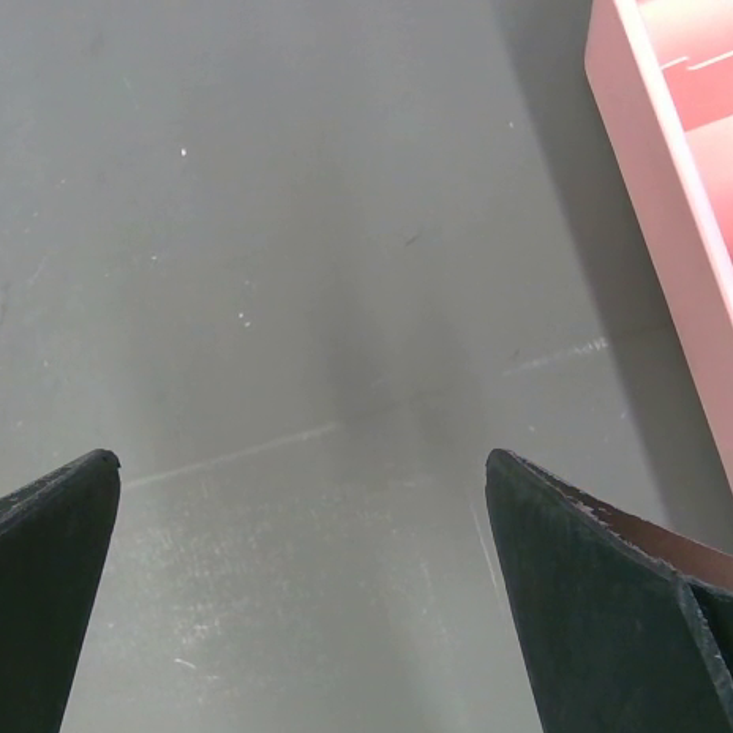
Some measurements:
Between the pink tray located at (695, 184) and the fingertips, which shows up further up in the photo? In the photo, the pink tray located at (695, 184) appears further up.
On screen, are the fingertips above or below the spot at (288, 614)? In the picture, the fingertips are above the spot at (288, 614).
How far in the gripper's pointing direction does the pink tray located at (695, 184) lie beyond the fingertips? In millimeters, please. Estimated 63 millimeters.
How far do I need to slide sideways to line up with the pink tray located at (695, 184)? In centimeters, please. From here, 10.5 centimeters to the right.
